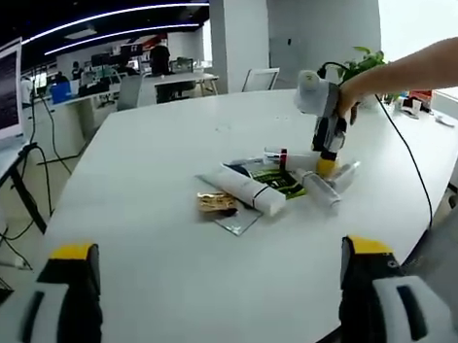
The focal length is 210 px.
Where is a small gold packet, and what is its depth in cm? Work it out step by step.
Position in the image: (209, 201)
Opposite edges: (197, 203), (234, 201)
Size in pixels = √((234 − 197)² + (203 − 201)²) = 37 px
True size ≈ 6.0 cm
Depth = focal length × true size / size in pixels = 210 × 6.0 / 37 = 34.1 cm
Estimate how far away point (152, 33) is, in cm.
517.4
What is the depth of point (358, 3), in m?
1.707
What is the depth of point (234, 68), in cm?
287.4
